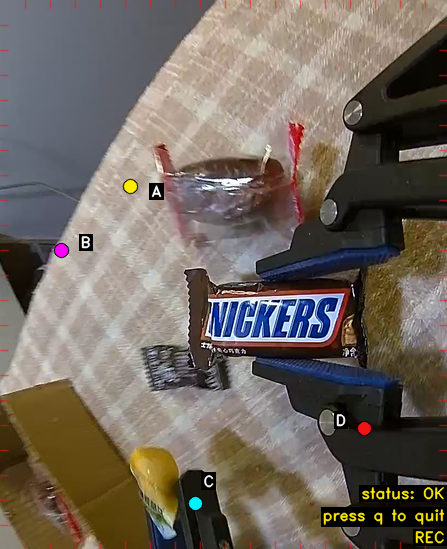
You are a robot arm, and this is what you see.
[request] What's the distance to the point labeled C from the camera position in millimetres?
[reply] 116 mm
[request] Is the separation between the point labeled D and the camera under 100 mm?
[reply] yep
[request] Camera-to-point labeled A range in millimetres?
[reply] 205 mm
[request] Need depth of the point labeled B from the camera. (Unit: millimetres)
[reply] 242 mm
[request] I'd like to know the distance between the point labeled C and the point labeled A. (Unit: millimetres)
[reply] 183 mm
